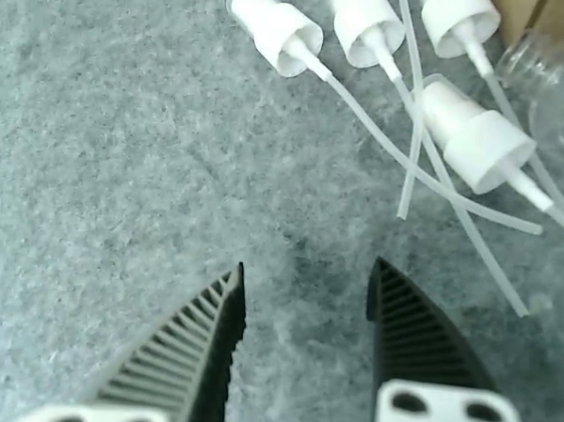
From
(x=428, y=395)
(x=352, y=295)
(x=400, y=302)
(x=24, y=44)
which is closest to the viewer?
(x=428, y=395)

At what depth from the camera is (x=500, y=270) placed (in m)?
0.134

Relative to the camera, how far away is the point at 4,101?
7.62 inches

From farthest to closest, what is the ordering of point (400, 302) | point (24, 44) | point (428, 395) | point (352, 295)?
1. point (24, 44)
2. point (352, 295)
3. point (400, 302)
4. point (428, 395)

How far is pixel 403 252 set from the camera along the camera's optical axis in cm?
14.2

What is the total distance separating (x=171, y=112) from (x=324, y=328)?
0.103m

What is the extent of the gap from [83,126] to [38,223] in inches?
1.74

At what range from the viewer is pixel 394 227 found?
5.68 inches

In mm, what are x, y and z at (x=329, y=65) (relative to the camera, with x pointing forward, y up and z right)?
(159, 55, 18)

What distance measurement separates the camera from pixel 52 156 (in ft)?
0.595

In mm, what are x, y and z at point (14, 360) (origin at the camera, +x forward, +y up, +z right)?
(169, -59, -105)

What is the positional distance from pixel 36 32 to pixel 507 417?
0.228 metres

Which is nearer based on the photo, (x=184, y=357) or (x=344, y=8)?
(x=184, y=357)

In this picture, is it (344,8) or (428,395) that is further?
(344,8)

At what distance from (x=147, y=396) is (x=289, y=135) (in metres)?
0.104

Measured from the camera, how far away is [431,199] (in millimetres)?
143

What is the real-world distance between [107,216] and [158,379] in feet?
0.331

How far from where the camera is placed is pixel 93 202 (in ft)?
0.566

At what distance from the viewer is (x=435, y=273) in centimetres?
13.9

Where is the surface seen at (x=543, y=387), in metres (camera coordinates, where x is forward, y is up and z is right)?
(0.126, -0.053, 0.078)

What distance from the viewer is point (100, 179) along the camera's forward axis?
0.174 m

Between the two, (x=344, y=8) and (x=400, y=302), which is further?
(x=344, y=8)

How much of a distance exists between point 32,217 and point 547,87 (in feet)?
0.652
